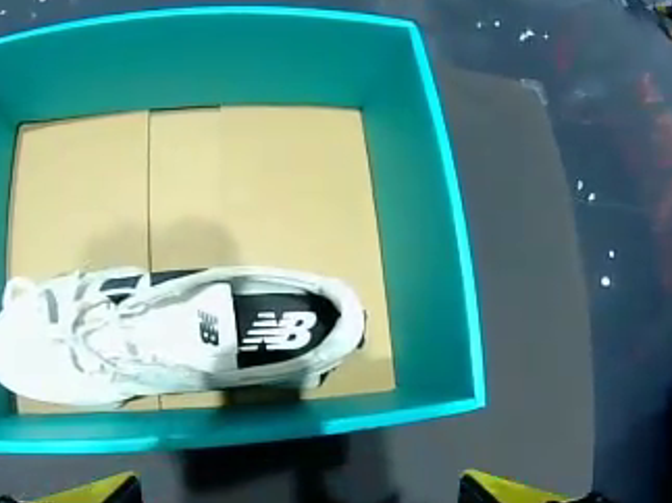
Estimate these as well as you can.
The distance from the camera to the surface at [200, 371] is 26 cm.
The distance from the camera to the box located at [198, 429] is 23 cm.
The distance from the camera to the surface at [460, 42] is 54 cm.
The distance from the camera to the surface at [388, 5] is 52 cm.
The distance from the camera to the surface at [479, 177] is 48 cm.
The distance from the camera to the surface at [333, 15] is 31 cm.
